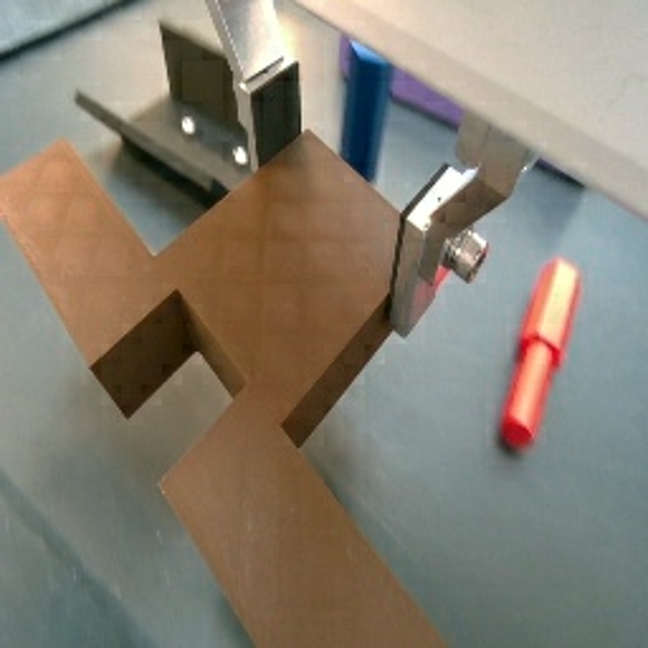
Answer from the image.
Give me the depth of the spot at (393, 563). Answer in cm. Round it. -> 17cm
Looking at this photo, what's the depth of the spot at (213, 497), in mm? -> 103mm
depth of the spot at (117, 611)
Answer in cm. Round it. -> 16cm
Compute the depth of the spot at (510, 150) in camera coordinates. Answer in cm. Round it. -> 9cm
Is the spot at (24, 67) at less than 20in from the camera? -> yes
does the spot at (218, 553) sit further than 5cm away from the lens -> yes
